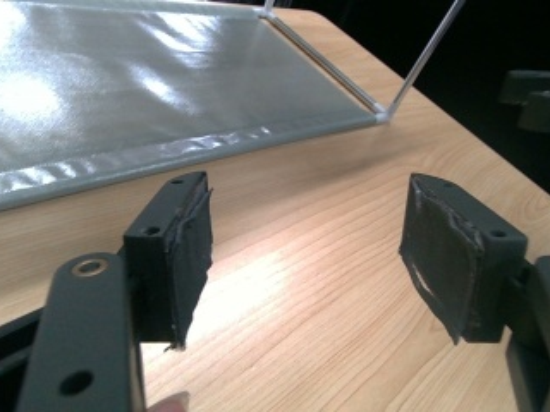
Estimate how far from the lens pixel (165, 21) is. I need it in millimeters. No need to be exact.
434
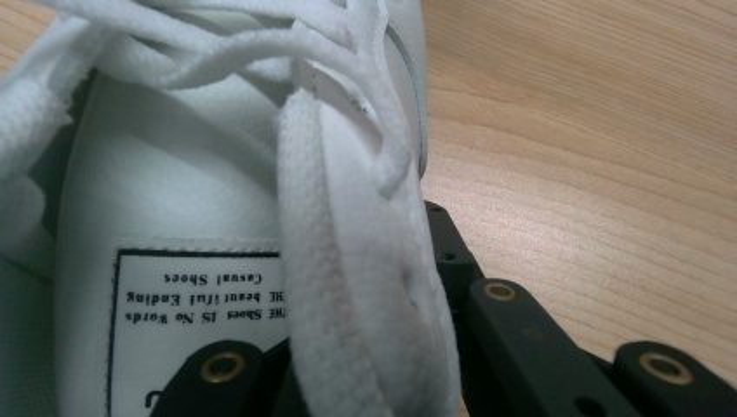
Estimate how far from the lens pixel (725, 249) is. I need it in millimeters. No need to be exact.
150
